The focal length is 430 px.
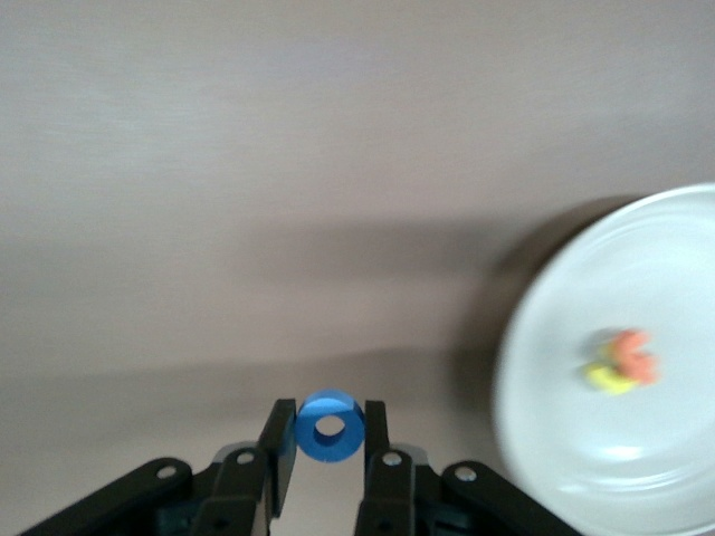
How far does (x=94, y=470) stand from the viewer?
0.768ft

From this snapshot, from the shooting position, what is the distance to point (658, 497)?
0.255 meters

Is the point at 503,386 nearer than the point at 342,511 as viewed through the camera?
Yes

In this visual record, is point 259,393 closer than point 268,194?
No

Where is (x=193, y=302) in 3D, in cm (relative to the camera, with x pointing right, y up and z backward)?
(-8.5, -1.6, -21.9)

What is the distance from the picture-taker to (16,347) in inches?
8.55

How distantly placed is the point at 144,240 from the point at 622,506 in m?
0.306

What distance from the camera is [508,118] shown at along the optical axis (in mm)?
213

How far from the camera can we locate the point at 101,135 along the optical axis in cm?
20.0

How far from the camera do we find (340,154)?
0.210m

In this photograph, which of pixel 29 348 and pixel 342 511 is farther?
pixel 342 511

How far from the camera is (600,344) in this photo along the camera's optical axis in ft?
0.776

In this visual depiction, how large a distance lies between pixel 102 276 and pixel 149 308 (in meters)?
0.027

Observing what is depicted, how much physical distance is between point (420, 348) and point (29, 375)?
0.204 metres

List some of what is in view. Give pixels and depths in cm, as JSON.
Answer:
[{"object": "beige plate", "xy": [648, 269], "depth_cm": 22.9}]

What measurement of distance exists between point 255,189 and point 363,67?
7.7 cm

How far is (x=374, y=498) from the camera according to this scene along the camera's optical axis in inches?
3.79

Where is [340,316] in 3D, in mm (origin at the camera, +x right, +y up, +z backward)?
(-11, -25, -227)
